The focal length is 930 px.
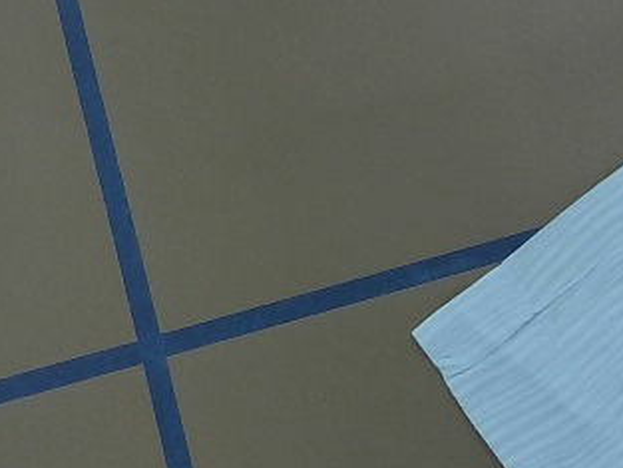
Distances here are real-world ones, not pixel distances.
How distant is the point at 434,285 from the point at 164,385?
122 mm

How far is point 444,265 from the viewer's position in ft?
1.313

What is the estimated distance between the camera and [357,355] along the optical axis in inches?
15.43

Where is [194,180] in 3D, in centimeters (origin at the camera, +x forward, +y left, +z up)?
(40.8, 5.1, 2.4)

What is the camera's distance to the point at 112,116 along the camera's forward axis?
0.414 metres

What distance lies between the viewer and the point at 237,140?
411 mm

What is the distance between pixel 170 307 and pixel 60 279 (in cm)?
4.8

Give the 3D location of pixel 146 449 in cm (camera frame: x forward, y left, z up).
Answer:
(38.5, 6.7, -8.8)

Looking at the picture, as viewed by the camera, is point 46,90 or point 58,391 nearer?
point 58,391

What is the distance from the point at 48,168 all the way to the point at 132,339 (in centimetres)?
8.5

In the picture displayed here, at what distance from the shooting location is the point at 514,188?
0.407m

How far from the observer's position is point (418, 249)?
0.401m

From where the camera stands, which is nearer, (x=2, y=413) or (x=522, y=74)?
(x=2, y=413)

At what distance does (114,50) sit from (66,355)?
0.137 meters

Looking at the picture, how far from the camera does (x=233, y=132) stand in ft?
1.351

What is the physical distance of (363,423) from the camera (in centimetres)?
38.6

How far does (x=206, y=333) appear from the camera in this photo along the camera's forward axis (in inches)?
15.52

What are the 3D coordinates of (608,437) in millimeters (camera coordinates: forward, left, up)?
(378, -122, -83)

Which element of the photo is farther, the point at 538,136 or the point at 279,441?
the point at 538,136

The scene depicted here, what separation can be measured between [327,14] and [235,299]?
0.450ft

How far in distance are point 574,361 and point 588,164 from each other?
0.089 m
